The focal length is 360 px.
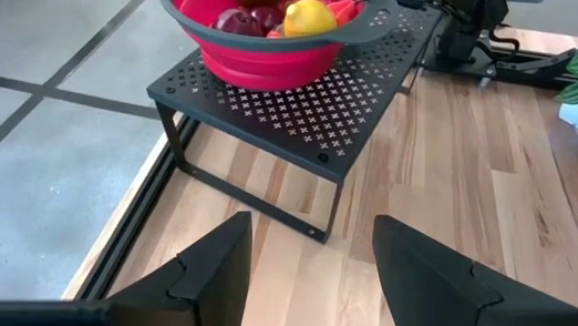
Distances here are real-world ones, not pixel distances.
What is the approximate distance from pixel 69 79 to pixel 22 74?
28.0cm

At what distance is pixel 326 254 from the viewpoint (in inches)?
15.81

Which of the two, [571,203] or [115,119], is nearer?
[571,203]

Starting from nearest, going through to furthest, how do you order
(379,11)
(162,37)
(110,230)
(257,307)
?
1. (379,11)
2. (257,307)
3. (110,230)
4. (162,37)

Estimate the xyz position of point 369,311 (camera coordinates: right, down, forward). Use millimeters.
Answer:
(82, 151, 362)

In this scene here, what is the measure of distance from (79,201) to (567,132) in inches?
61.52

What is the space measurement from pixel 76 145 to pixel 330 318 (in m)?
1.642

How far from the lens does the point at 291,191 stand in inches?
17.96

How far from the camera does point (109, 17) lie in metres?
2.367

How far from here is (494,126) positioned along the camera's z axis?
545 millimetres

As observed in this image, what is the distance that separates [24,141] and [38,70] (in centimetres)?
57.7

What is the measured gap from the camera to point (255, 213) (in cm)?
43.3

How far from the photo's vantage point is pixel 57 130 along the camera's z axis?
1.689 meters

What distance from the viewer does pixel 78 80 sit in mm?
1939

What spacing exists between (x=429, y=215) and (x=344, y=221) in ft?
0.344

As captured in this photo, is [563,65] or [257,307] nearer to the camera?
[257,307]

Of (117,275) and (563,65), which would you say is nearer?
(117,275)

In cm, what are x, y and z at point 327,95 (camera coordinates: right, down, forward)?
(3.8, -6.7, 36.4)

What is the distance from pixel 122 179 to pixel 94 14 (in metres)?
1.496

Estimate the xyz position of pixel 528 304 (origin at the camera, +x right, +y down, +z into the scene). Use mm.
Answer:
(39, 23, 57)

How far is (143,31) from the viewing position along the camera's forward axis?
2.265 meters

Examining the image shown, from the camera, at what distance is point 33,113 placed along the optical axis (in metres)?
1.761

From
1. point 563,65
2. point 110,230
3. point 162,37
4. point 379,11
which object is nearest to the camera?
point 379,11
